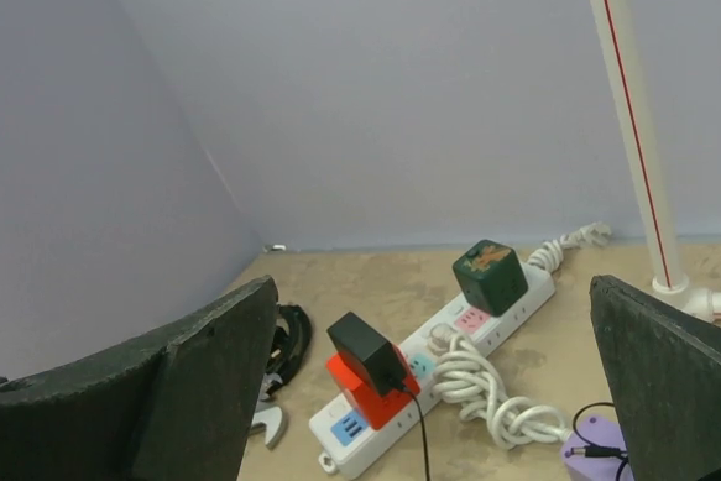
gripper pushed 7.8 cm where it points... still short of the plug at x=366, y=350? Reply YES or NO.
YES
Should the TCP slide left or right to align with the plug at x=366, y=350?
left
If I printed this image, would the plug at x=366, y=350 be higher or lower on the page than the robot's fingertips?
lower
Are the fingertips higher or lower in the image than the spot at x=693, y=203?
lower
